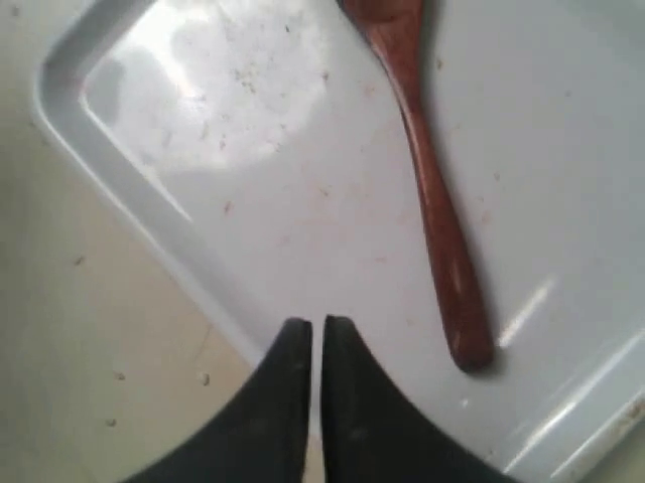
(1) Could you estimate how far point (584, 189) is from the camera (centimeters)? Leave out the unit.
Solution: 17.9
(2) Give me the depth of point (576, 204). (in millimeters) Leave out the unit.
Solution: 179
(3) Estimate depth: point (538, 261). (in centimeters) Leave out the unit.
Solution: 18.0
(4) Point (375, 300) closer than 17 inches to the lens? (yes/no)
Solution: yes
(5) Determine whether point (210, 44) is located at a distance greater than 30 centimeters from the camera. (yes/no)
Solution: no
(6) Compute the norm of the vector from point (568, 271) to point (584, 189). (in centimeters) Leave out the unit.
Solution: 3.0
